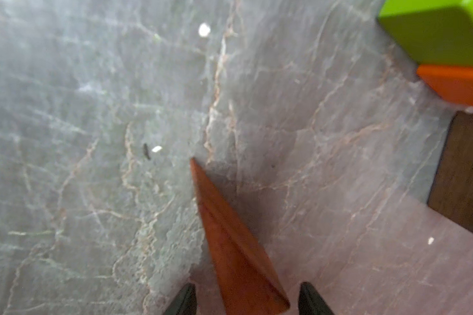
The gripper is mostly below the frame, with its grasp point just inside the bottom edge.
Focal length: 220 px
Lining my fingers up with the green block at x=454, y=25 takes a sideways move of 5.9 cm to the right.
In the wrist camera image, the vertical offset of the green block at x=454, y=25 from the gripper's pointing line is 9.6 cm up.
